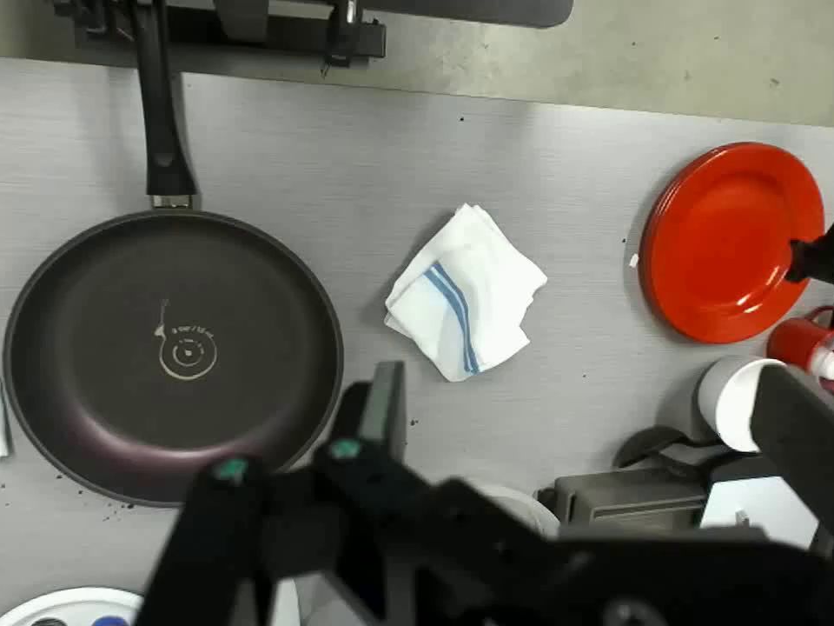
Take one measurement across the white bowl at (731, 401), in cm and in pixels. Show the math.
True size ≈ 11.7 cm
Edges: (721, 440), (748, 356)
Size in pixels = √((748 − 721)² + (440 − 356)²) = 88 px
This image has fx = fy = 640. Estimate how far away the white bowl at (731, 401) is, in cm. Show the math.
Depth = focal length × true size / size in pixels = 640 × 11.7 / 88 = 85.1 cm
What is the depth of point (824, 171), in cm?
82.6
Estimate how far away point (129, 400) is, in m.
0.677
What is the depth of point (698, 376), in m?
0.874
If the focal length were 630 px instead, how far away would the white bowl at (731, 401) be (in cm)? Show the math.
Depth = focal length × true size / size in pixels = 630 × 11.7 / 88 = 83.8 cm
